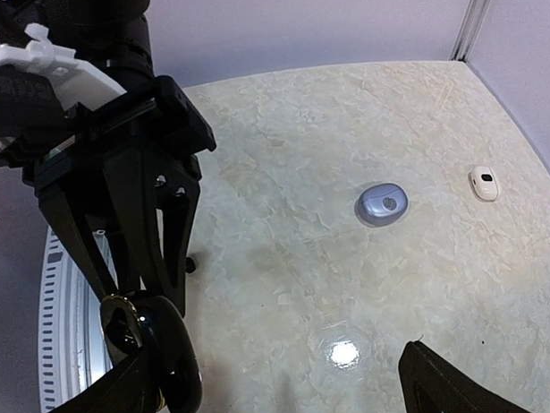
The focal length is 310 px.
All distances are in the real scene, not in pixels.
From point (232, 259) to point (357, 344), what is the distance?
168 millimetres

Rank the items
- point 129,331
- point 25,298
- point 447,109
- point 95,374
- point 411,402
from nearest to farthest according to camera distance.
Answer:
point 411,402 → point 129,331 → point 95,374 → point 25,298 → point 447,109

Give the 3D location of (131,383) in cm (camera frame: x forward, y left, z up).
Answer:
(7.3, 4.3, -5.2)

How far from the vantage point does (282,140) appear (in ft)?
1.419

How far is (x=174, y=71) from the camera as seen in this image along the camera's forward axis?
20.90 inches

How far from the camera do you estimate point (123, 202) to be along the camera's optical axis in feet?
0.380

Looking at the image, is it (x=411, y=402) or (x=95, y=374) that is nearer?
(x=411, y=402)

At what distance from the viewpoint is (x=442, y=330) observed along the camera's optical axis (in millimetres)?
288

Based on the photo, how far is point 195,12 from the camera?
43.6 cm

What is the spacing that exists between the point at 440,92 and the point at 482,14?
249mm

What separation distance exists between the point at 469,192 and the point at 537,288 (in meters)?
0.171

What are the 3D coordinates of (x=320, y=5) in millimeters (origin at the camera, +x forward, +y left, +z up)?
(468, -82, 363)

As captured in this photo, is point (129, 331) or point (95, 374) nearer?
point (129, 331)

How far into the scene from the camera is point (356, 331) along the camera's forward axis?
11.66 inches

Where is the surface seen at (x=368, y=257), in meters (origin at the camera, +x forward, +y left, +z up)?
(0.337, -0.108, -0.059)

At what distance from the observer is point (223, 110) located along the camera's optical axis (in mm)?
471

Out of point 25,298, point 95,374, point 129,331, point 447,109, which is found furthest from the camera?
point 447,109

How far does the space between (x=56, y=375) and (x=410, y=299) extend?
434mm

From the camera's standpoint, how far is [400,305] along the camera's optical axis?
30.6 centimetres

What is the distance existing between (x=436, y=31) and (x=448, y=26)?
0.033 m

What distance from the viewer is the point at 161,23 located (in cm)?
43.9

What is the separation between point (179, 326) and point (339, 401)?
0.238m

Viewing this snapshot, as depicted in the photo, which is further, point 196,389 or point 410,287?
point 410,287
